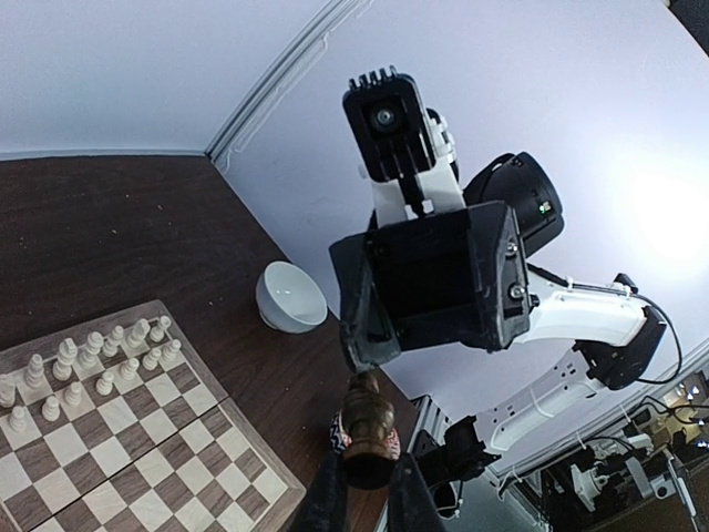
### From the camera, how far is pixel x=234, y=364?
Estimated at 0.461 m.

### Depth to pixel x=456, y=242, please.
Depth: 0.181 m.

### depth from camera for pixel x=531, y=49
Roughly 0.559 m from the viewpoint.

### distance camera pixel x=513, y=136
I'd estimate 0.612 m.

